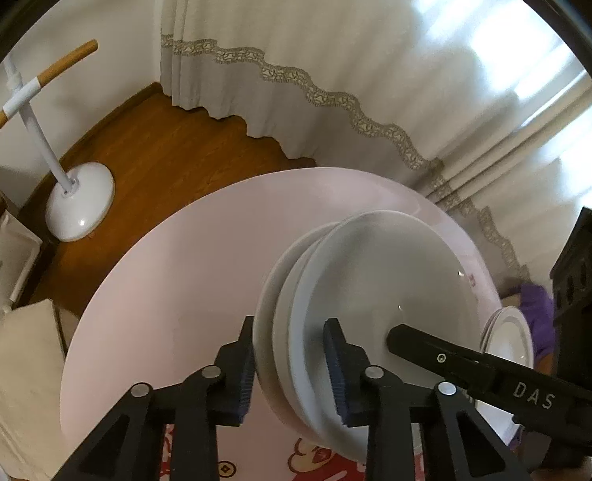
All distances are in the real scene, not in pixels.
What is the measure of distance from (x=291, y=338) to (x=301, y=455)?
153mm

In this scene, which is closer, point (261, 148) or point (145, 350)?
point (145, 350)

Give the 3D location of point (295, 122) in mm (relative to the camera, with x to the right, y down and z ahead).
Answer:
(-1, -494, 946)

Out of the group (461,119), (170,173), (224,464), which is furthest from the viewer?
(170,173)

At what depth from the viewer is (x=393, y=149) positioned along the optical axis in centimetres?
84.2

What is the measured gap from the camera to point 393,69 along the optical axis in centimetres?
61.9

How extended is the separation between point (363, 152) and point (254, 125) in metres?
0.50

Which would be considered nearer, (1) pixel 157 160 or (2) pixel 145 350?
(2) pixel 145 350

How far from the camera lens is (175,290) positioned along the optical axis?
17.8cm

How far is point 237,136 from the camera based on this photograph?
3.852ft

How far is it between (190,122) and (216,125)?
149 millimetres

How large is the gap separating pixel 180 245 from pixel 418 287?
0.618ft

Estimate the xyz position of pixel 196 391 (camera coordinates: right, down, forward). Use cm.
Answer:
(-3.1, 4.6, 6.2)

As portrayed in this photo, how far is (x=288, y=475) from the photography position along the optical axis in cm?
13.8

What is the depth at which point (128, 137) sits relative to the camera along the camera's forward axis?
100.3 cm

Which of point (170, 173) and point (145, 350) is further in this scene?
point (170, 173)

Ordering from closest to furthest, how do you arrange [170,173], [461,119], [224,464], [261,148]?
[224,464] < [461,119] < [170,173] < [261,148]

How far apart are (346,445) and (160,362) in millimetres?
147

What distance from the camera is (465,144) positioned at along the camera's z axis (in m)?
0.67

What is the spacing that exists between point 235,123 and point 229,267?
1.24m

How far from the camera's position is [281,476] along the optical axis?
13.6cm

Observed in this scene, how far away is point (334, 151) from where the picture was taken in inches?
38.51

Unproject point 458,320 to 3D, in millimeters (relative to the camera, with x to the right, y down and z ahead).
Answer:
(117, 54, 143)
